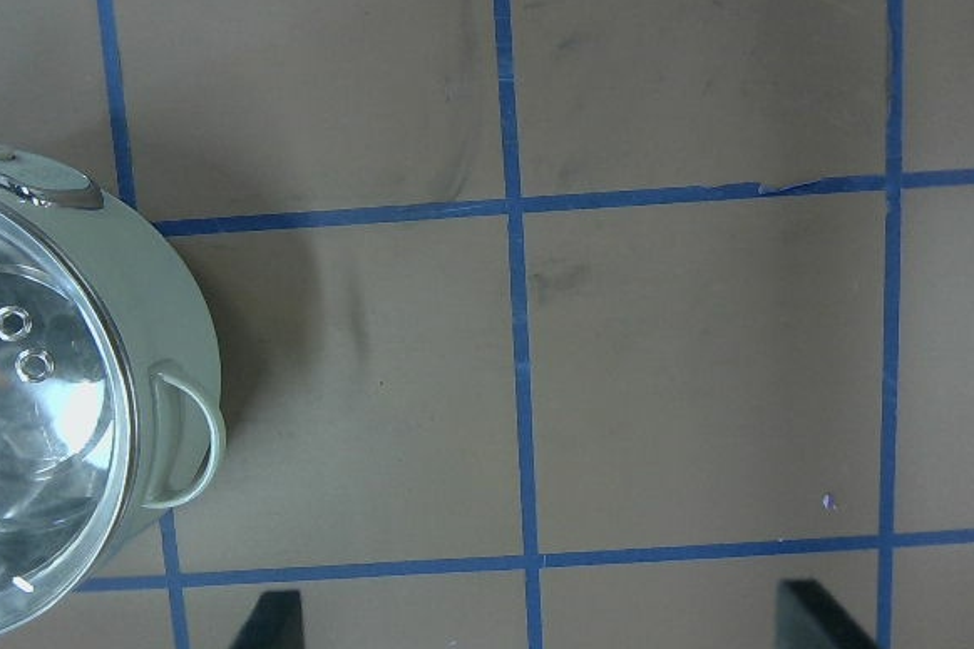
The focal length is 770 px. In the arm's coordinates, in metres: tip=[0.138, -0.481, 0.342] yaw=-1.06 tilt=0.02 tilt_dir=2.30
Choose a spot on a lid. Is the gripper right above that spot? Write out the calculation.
Lid: pixel (30, 382)
Going straight down, the gripper lands at: (508, 352)
Error right in the image: about -0.275 m
Error up in the image: about -0.003 m
Image right, in the arm's axes = (cos(yaw), sin(yaw)) = (cos(-1.06), sin(-1.06)) = (0.489, -0.872)
Image up, in the arm's axes = (-sin(yaw), cos(yaw)) = (0.872, 0.489)
Move = error right * image right + error up * image up = -0.275 * (0.489, -0.872) + (-0.003) * (0.872, 0.489) = (-0.137, 0.238) m
Target = tip + move = (0.138, -0.481) + (-0.137, 0.238) = (0.001, -0.243) m
Distance to move = sqrt((-0.137)^2 + 0.238^2) = 0.275 m
Lined up (within 0.02 m)? 0.275 >= 0.02, so no
